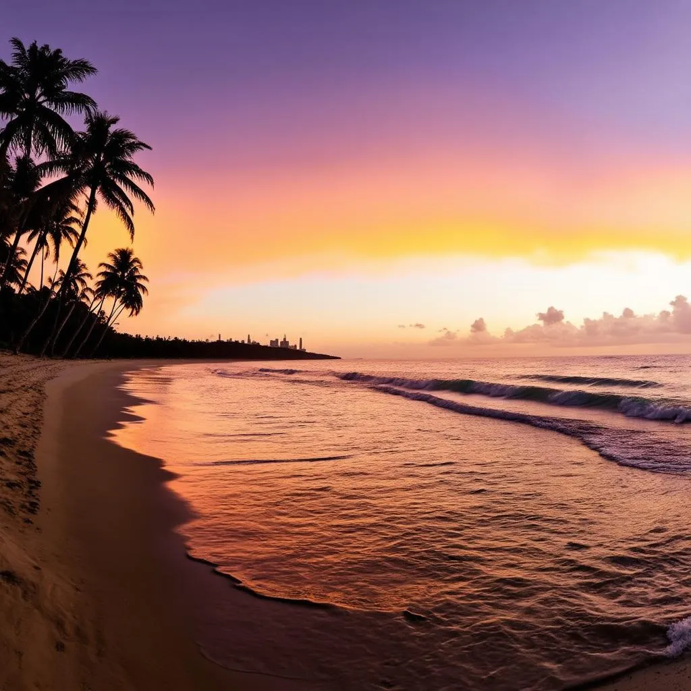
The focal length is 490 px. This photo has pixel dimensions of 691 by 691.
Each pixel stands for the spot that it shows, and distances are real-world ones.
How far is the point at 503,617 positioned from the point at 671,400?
19.1 metres

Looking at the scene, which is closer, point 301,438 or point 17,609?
point 17,609

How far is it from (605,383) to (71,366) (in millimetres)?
37460

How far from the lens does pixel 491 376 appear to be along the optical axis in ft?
125

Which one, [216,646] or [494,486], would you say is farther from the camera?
[494,486]

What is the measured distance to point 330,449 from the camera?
10.5m

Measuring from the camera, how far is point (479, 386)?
28.9m

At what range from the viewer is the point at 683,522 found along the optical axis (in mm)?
5875

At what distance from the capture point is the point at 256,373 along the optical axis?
171 ft

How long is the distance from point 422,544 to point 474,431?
8.70 m

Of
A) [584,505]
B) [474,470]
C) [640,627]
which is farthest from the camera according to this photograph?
[474,470]

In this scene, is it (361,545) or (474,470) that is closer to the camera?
(361,545)

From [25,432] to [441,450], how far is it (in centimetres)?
808

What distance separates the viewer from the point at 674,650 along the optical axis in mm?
3271

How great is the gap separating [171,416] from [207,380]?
69.5 ft

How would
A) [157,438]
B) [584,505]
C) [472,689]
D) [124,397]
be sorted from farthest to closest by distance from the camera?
[124,397] → [157,438] → [584,505] → [472,689]

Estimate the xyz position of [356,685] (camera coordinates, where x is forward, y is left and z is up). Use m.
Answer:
(3.00, -0.07, -2.10)

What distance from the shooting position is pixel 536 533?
220 inches

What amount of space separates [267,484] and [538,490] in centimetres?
416

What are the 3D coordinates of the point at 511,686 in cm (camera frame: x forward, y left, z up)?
(299, -102, -209)

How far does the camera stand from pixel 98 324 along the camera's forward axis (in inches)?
3017

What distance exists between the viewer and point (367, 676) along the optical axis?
122 inches

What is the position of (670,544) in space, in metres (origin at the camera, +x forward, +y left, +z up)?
(5.19, -3.46, -2.12)
